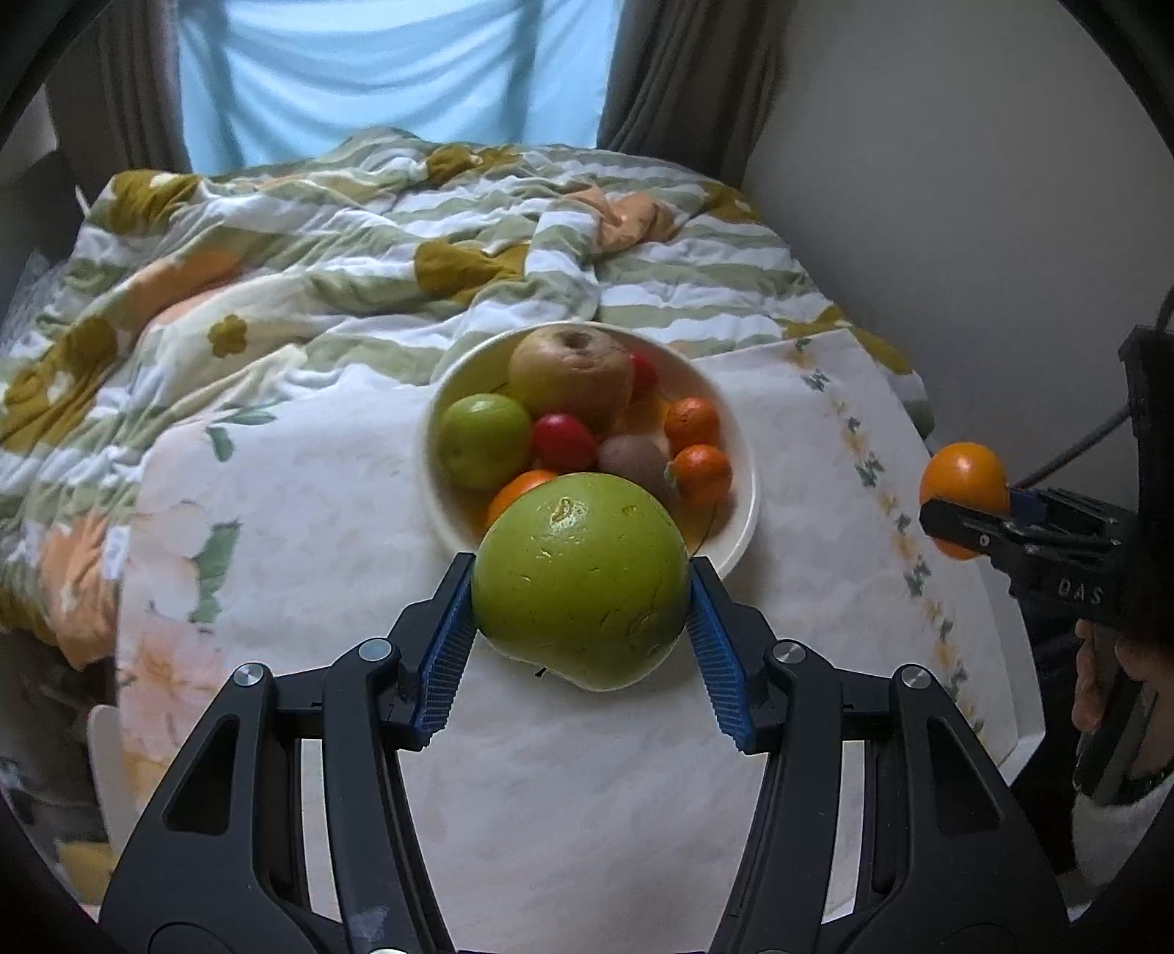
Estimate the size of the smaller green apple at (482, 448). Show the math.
Physical size ≈ 5.2 cm
Endpoints: (481, 494), (485, 393)
Apparent size = √((485 − 481)² + (494 − 393)²) = 101 px
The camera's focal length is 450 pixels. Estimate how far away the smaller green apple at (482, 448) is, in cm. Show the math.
Distance = focal length × physical size / apparent size = 450 × 5.2 / 101 = 23.2 cm
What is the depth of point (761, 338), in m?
0.59
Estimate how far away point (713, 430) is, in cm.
27.3
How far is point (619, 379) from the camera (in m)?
0.24
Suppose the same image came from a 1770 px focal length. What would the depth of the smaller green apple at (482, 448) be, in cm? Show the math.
Distance = focal length × physical size / apparent size = 1770 × 5.2 / 101 = 91.1 cm
